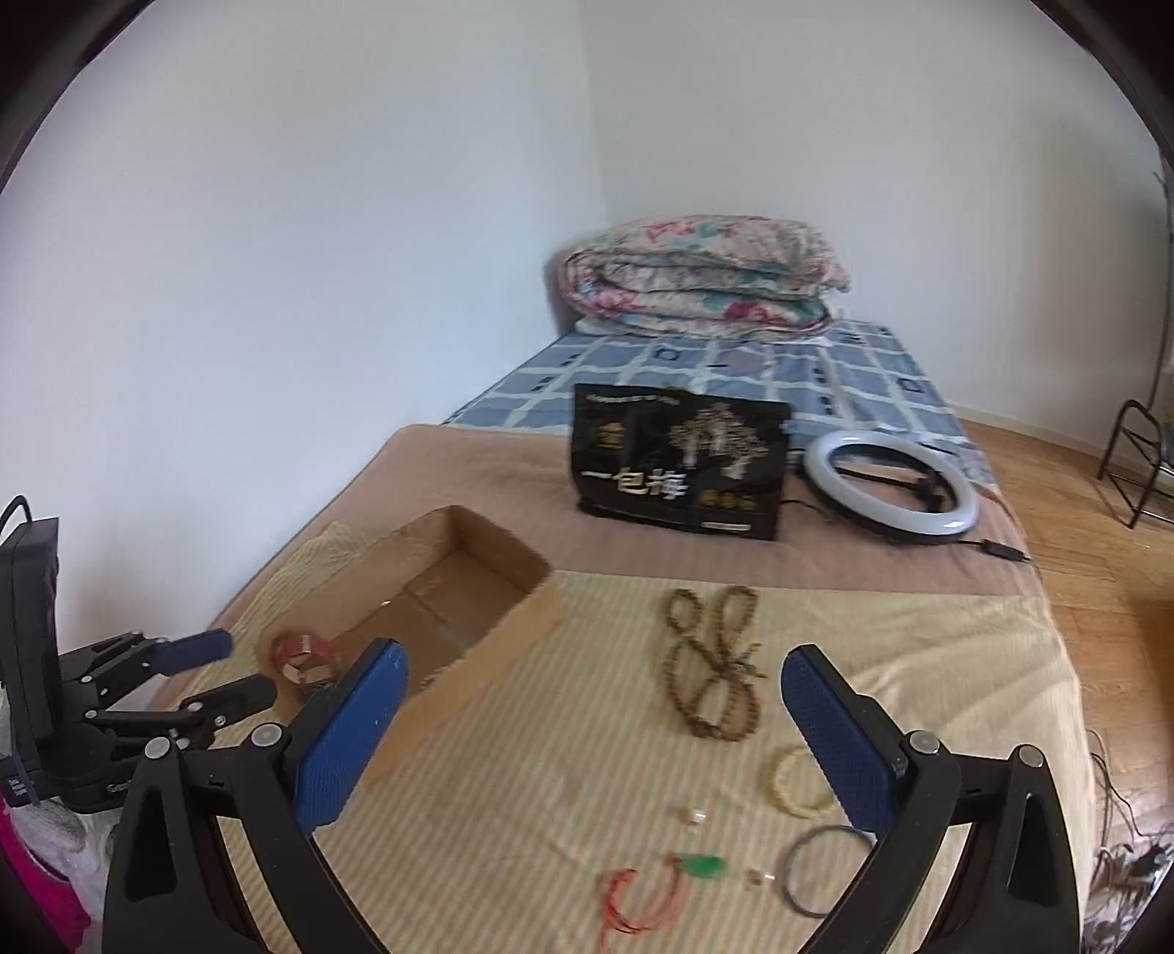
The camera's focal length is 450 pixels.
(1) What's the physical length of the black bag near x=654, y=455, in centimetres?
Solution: ~22.7 cm
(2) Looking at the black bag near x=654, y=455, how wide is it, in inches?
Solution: ~5.8 in
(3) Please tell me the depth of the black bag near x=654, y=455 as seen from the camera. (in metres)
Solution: ~0.467 m
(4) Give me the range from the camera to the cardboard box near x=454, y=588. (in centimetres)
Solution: ~43.5 cm
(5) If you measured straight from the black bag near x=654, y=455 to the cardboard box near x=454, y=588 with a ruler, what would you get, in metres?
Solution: ~0.246 m
